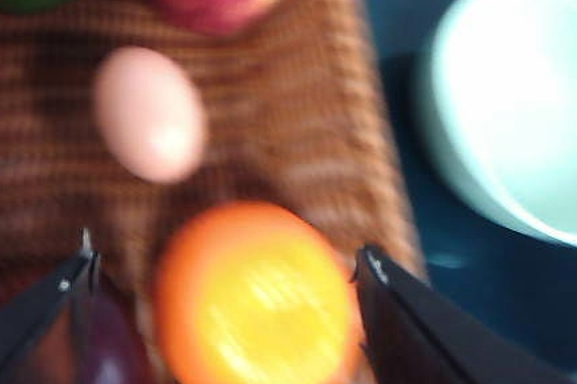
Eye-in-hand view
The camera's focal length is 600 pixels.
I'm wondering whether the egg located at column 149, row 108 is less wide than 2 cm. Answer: No.
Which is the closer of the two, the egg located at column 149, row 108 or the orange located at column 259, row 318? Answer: The orange.
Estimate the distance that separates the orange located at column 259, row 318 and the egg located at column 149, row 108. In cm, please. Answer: Around 9.3 cm.
